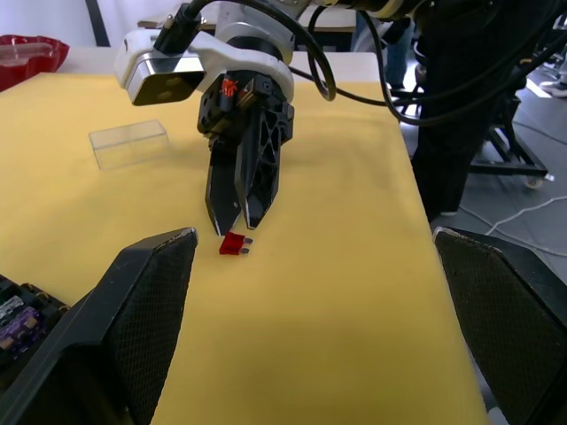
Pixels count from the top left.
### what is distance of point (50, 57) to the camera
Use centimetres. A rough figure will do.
Estimated at 56 cm.

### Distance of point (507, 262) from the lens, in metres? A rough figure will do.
Approximately 0.07 m.

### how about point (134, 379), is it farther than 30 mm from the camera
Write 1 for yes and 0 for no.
1

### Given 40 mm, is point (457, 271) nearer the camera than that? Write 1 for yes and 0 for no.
0

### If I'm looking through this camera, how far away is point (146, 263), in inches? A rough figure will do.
Maybe 3 in.

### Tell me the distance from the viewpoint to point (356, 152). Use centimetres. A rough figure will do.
Depth: 33 cm.

